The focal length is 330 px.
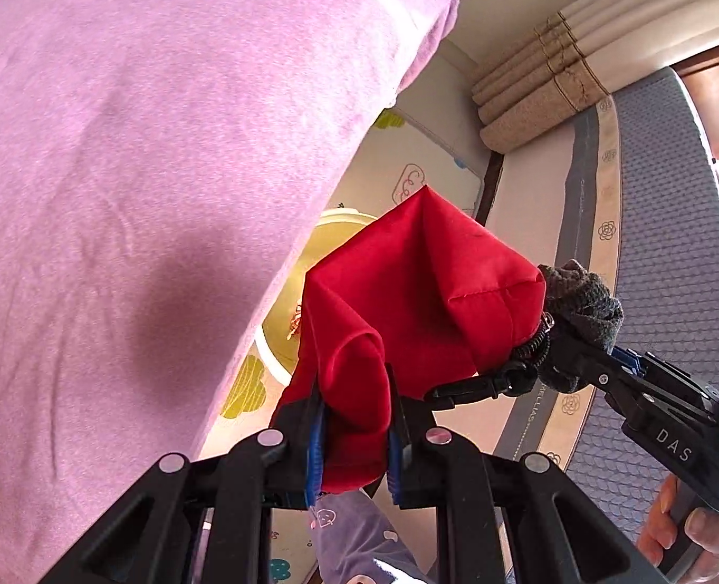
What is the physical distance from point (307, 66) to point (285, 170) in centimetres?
8.8

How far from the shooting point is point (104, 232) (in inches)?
5.80

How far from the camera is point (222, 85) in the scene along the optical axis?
0.173m

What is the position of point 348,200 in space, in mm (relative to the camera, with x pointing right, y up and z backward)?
(-26, 226, -778)

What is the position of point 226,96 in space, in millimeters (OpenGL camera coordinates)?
(-89, 132, -176)

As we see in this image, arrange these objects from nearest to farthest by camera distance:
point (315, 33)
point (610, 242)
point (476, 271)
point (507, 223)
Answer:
point (476, 271)
point (315, 33)
point (610, 242)
point (507, 223)

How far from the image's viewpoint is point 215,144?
0.179 metres

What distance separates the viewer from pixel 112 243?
149 millimetres

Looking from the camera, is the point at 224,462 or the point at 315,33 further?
the point at 315,33

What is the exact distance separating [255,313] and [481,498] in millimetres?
183

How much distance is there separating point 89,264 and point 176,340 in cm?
7.4

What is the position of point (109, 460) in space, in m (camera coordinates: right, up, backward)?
(-0.157, -0.106, -0.138)

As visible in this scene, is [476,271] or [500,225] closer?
[476,271]

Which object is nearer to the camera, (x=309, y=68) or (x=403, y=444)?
(x=403, y=444)

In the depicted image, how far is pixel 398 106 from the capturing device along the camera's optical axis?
0.866 meters

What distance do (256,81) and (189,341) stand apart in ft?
0.587

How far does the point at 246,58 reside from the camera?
174mm

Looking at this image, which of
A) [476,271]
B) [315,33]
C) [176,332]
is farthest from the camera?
[315,33]

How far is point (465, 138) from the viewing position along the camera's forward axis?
0.953 metres

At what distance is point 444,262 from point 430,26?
0.351 meters

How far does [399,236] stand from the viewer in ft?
0.373

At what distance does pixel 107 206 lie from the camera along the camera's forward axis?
0.149 meters

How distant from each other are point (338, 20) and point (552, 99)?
0.752 m
